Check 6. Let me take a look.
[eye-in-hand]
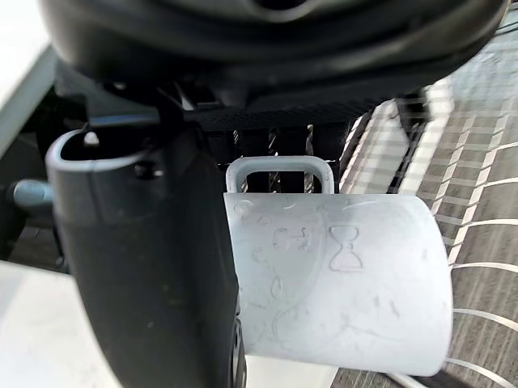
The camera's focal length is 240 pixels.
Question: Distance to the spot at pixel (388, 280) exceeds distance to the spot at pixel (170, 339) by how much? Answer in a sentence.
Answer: The depth of the spot at pixel (388, 280) exceeds that of the spot at pixel (170, 339) by 2.3 centimetres.

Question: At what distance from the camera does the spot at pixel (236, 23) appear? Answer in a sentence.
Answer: The scene depth at the spot at pixel (236, 23) is 3.8 centimetres.

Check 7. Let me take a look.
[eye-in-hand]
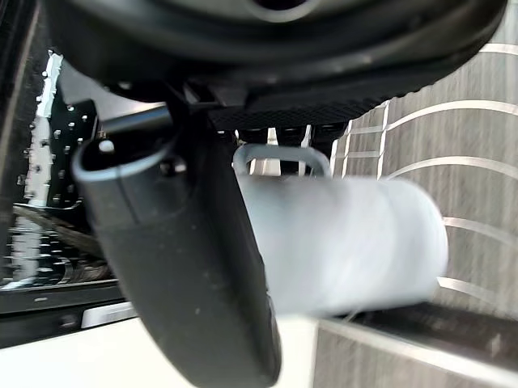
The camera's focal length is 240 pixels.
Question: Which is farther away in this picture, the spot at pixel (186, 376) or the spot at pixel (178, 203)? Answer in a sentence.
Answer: Depth comparison of the spot at pixel (186, 376) and the spot at pixel (178, 203): the farther is the spot at pixel (186, 376).

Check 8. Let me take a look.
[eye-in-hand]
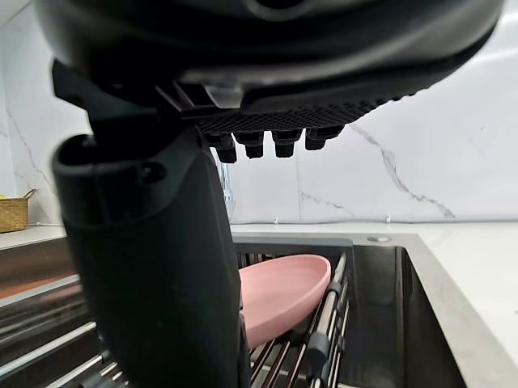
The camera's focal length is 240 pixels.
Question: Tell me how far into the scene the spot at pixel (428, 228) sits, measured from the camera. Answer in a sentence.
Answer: As far as I can tell, the spot at pixel (428, 228) is 40.5 centimetres from the camera.

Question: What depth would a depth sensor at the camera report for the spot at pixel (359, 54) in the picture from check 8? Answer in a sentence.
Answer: The camera is separated from the spot at pixel (359, 54) in the picture from check 8 by 4.7 centimetres.

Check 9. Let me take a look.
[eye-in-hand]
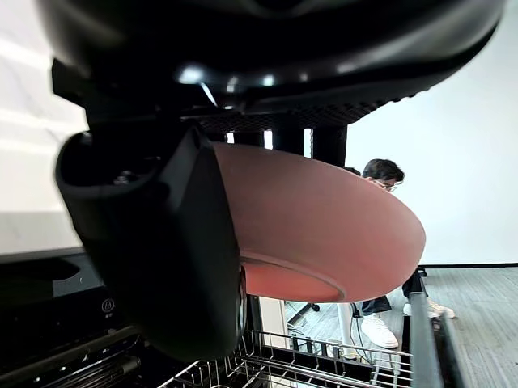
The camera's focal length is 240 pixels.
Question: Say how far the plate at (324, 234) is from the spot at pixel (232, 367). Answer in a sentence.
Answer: distance from the plate at (324, 234) to the spot at pixel (232, 367) is roughly 54.4 centimetres

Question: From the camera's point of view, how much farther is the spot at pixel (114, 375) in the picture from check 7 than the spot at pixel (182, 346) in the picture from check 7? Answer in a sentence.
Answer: Behind the spot at pixel (182, 346) in the picture from check 7, at a greater camera distance, sits the spot at pixel (114, 375) in the picture from check 7, by 15.5 centimetres.

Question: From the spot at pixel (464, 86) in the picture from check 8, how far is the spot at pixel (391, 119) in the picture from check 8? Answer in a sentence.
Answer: distance from the spot at pixel (464, 86) in the picture from check 8 to the spot at pixel (391, 119) in the picture from check 8 is roughly 11.1 centimetres

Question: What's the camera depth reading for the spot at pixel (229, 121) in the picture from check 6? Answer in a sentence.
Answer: From where the picture was taken, the spot at pixel (229, 121) in the picture from check 6 is about 8.5 centimetres away.

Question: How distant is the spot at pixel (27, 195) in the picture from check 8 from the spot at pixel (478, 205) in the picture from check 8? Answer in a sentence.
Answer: The direct distance between the spot at pixel (478, 205) in the picture from check 8 and the spot at pixel (27, 195) in the picture from check 8 works out to 129.7 centimetres.

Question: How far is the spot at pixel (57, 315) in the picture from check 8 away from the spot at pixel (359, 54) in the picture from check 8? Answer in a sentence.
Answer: In the real scene, the spot at pixel (57, 315) in the picture from check 8 and the spot at pixel (359, 54) in the picture from check 8 are separated by 36.9 centimetres, point to point.

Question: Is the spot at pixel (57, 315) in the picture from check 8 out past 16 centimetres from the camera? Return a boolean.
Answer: true

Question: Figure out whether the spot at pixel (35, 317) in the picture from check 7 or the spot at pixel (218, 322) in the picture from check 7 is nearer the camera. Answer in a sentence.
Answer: Between the spot at pixel (218, 322) in the picture from check 7 and the spot at pixel (35, 317) in the picture from check 7, the lens is nearest to the spot at pixel (218, 322) in the picture from check 7.

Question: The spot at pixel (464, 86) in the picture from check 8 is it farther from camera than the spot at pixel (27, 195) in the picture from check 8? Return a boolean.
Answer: false

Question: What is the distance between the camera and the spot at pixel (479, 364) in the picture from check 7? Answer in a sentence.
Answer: The camera sees the spot at pixel (479, 364) in the picture from check 7 at a depth of 12.0 centimetres.

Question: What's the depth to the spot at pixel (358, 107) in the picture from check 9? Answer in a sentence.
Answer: The spot at pixel (358, 107) in the picture from check 9 is at a depth of 5.9 centimetres.

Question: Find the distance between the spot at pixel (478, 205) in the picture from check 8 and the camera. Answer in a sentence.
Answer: The range from the camera to the spot at pixel (478, 205) in the picture from check 8 is 39.3 centimetres.

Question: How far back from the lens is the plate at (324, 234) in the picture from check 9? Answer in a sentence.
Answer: Looking through the camera, the plate at (324, 234) in the picture from check 9 is about 7.7 centimetres away.

